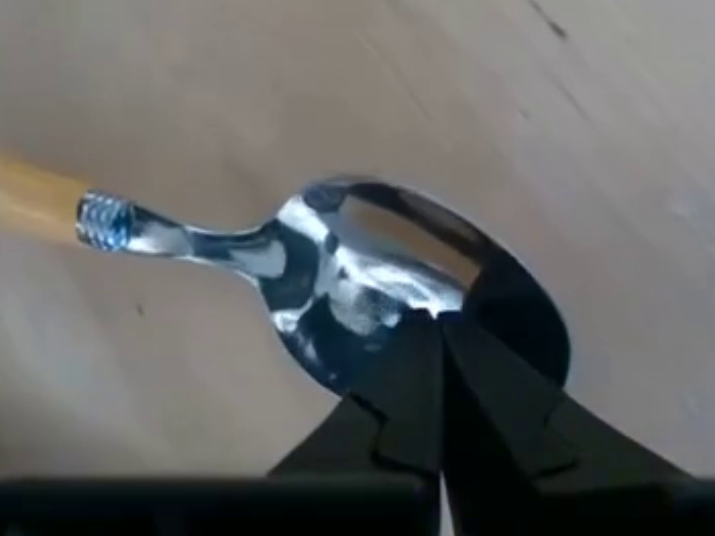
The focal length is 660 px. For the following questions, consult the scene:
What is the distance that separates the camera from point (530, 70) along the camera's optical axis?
0.369 feet

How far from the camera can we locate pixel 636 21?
0.105 metres

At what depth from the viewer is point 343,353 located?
0.122 metres

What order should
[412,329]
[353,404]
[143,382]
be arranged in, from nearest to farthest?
[353,404] → [412,329] → [143,382]

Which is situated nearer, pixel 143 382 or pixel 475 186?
pixel 475 186

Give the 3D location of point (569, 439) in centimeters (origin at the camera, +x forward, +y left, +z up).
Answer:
(6.6, -2.1, -1.7)

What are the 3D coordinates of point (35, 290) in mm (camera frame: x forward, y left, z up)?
(162, 77, -5)

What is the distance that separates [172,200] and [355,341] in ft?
0.179

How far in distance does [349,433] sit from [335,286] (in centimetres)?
5.5

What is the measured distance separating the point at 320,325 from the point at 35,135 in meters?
0.090

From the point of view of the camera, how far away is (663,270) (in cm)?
10.6

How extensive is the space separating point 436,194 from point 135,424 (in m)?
0.086

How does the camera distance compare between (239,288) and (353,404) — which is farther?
(239,288)

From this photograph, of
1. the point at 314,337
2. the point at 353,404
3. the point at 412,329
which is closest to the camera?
the point at 353,404

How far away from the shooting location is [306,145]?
13.1 centimetres

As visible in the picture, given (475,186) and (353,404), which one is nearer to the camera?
(353,404)

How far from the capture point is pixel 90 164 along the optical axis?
6.02 inches

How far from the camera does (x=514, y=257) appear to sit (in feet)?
0.379

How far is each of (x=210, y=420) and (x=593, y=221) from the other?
88 mm

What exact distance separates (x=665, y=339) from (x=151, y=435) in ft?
0.354

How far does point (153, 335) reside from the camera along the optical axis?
0.148 metres

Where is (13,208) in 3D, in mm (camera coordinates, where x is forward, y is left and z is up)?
(129, 67, 12)

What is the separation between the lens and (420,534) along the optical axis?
34 mm
